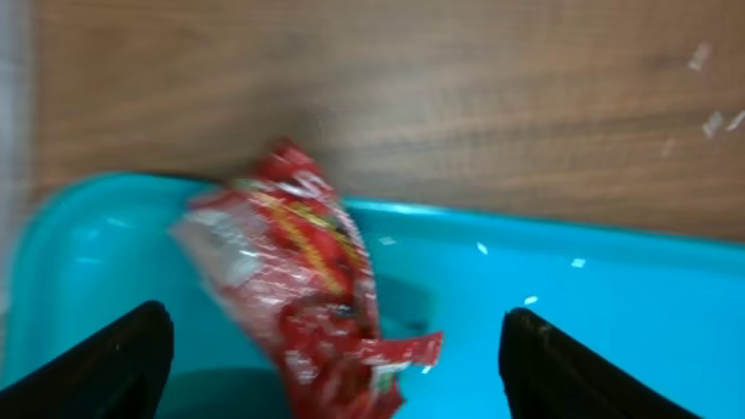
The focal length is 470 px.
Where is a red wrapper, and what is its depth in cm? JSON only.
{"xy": [273, 246], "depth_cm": 18.5}
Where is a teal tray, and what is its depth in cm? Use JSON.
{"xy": [674, 303], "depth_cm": 21.6}
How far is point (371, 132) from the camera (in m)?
0.216
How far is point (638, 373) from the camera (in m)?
0.215
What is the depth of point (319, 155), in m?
0.215
